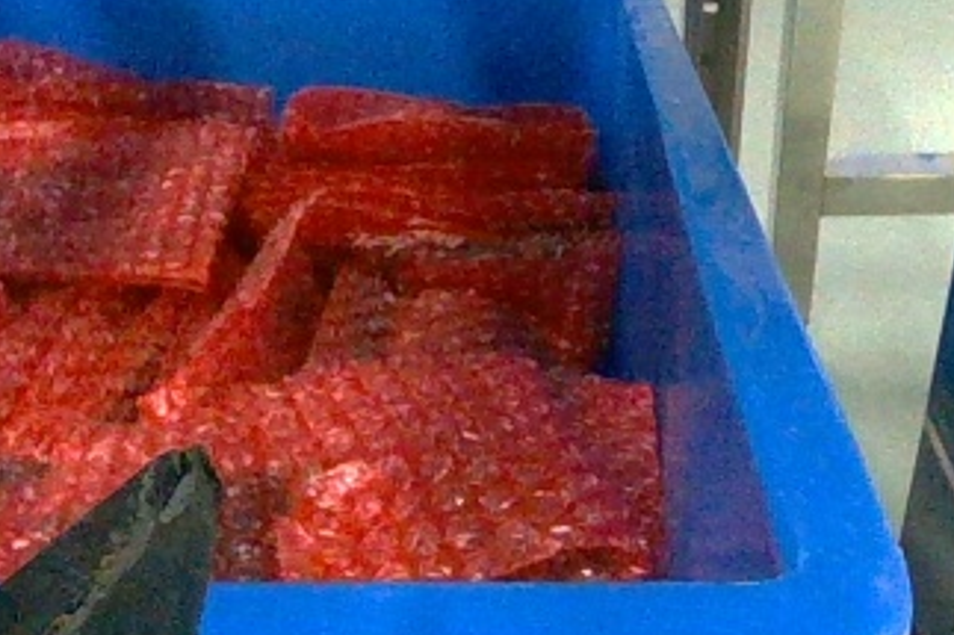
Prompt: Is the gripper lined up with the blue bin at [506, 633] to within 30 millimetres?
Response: No.

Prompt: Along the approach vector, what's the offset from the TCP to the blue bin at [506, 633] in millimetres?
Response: Ignoring sideways offset, the blue bin at [506, 633] is ahead of the fingertips along the tool axis by 27 millimetres.

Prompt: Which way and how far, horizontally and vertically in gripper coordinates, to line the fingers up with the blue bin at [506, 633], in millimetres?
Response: To line the gripper up with the blue bin at [506, 633] in its own frame, it should move 19 millimetres left and 48 millimetres down.

